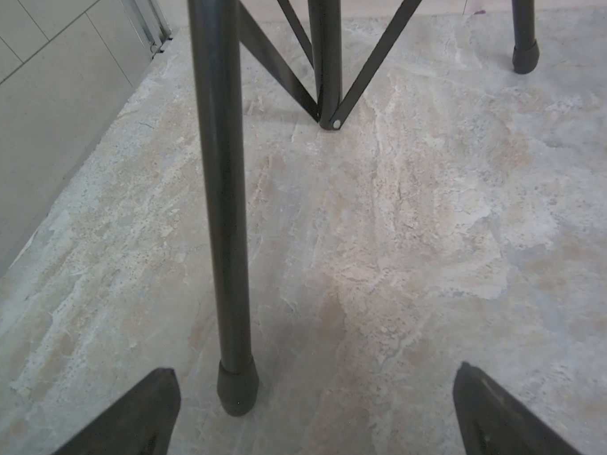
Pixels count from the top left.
Query: Estimate the sideways and vertical offset of the tripod leg at (x=223, y=228) from the gripper's line of sight. Report lengths in centimeters.
Result: Left: 3.1cm and up: 3.9cm
